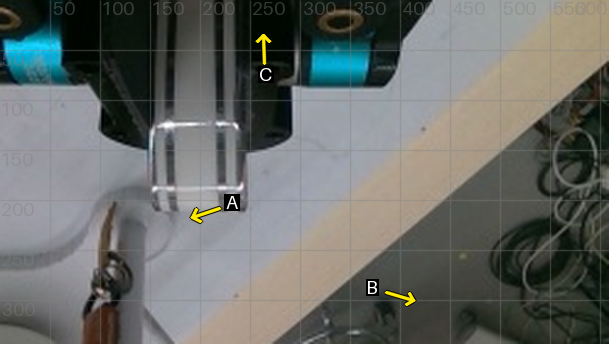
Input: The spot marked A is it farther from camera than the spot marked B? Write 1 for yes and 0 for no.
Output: 0
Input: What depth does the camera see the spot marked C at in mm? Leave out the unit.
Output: 79
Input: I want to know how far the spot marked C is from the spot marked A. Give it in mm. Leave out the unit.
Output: 320
